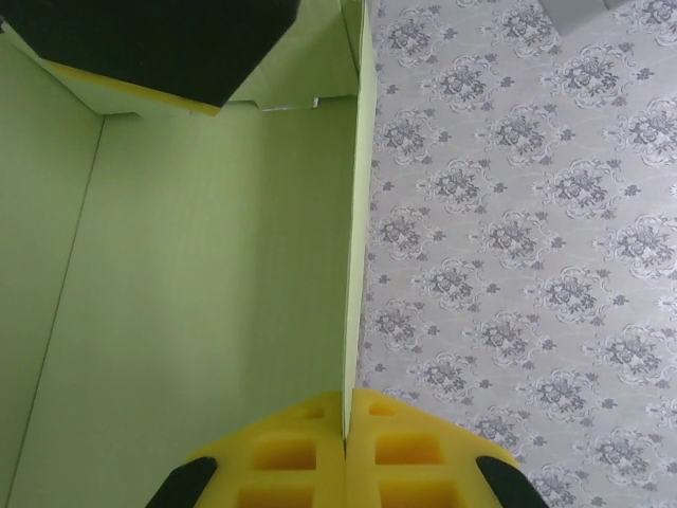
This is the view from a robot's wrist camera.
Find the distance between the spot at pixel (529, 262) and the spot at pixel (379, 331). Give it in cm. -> about 19.8 centimeters
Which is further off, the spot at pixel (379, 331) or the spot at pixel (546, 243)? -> the spot at pixel (379, 331)
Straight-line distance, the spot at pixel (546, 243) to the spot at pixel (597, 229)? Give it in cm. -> about 5.2 centimeters
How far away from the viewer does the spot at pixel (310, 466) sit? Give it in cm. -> about 7.3 centimeters
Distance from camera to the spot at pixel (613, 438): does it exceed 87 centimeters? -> no
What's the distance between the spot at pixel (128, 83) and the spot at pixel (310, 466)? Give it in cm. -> about 8.5 centimeters
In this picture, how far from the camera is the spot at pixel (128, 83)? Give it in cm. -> about 8.7 centimeters
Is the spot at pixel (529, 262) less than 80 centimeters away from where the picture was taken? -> yes
